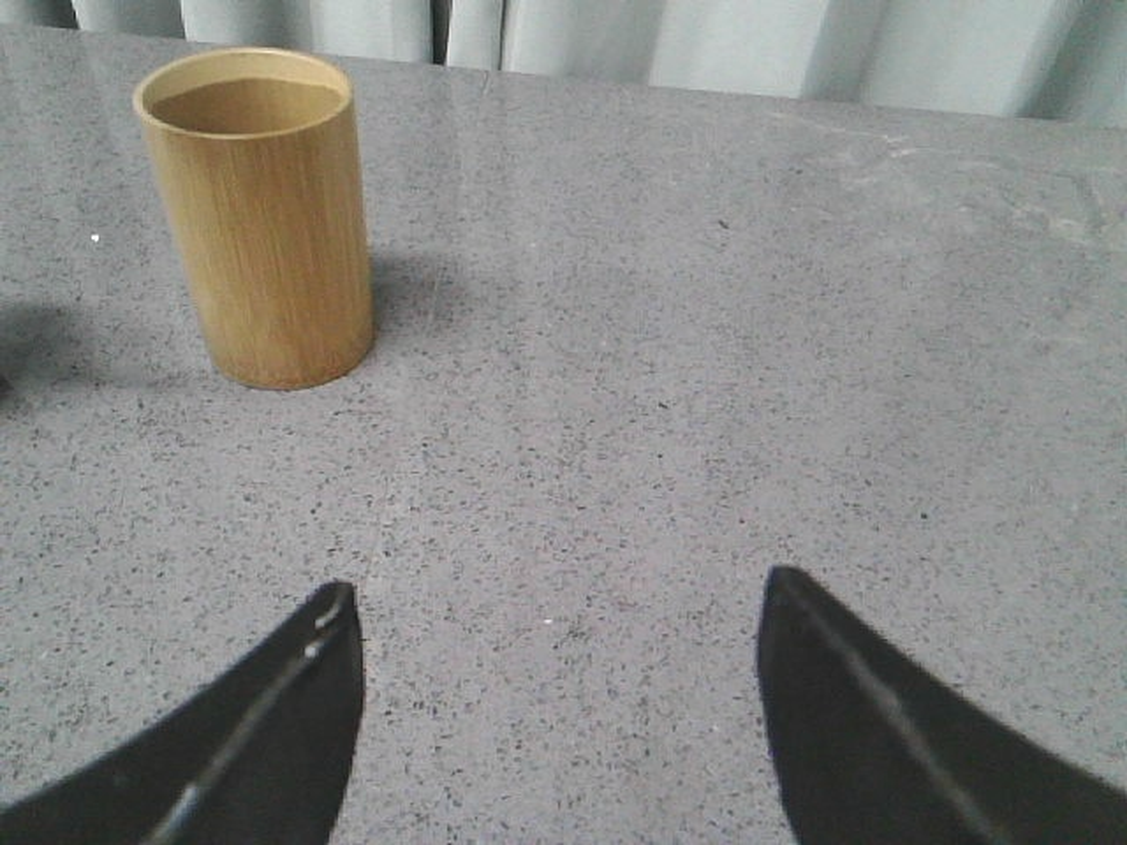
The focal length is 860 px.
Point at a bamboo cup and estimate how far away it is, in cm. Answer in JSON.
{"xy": [287, 106], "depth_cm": 37.8}
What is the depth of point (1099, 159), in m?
0.642
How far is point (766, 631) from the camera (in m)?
0.112
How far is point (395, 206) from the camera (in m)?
0.527
